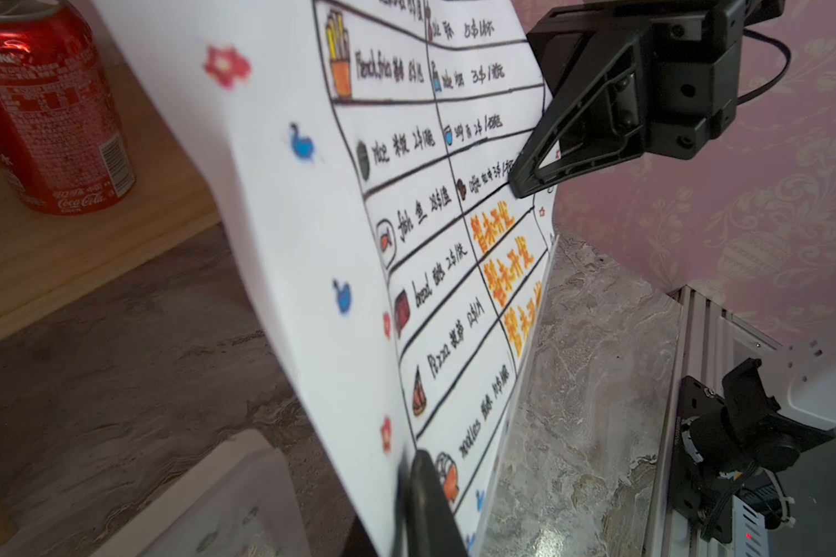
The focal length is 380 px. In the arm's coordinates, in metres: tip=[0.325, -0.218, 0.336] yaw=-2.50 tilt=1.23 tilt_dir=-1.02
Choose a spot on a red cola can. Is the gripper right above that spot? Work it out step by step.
Red cola can: pixel (5, 40)
Going straight down, the gripper lands at: (404, 467)
Offset right in the image ≈ -0.183 m
Offset up in the image ≈ 0.153 m
Image right, in the arm's axes = (cos(yaw), sin(yaw)) = (cos(-2.50), sin(-2.50)) = (-0.801, -0.598)
Image up, in the arm's axes = (-sin(yaw), cos(yaw)) = (0.598, -0.801)
Move = offset right × image right + offset up × image up = -0.183 × (-0.801, -0.598) + 0.153 × (0.598, -0.801) = (0.238, -0.013) m
Goal = tip + move = (0.325, -0.218) + (0.238, -0.013) = (0.563, -0.231) m
Distance to move = √(0.238² + (-0.013)²) = 0.238 m
Lined up (within 0.02 m)? 0.238 ≥ 0.02, so no
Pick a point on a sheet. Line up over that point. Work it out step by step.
Sheet: pixel (328, 54)
Going straight down, the gripper lands at: (404, 467)
Offset right in the image ≈ -0.032 m
Offset up in the image ≈ 0.054 m
Image right, in the arm's axes = (cos(yaw), sin(yaw)) = (cos(-2.50), sin(-2.50)) = (-0.801, -0.598)
Image up, in the arm's axes = (-sin(yaw), cos(yaw)) = (0.598, -0.801)
Move = offset right × image right + offset up × image up = -0.032 × (-0.801, -0.598) + 0.054 × (0.598, -0.801) = (0.058, -0.024) m
Goal = tip + move = (0.325, -0.218) + (0.058, -0.024) = (0.383, -0.242) m
Distance to move = √(0.058² + (-0.024)²) = 0.063 m
Already lined up (within 0.02 m)? 0.063 ≥ 0.02, so no
